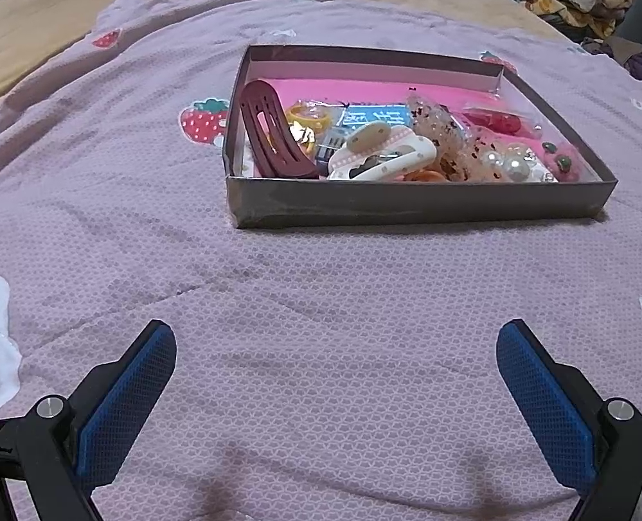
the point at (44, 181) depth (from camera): 25.5 centimeters
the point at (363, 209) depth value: 24.0 centimeters
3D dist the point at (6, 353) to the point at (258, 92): 25.5 centimeters
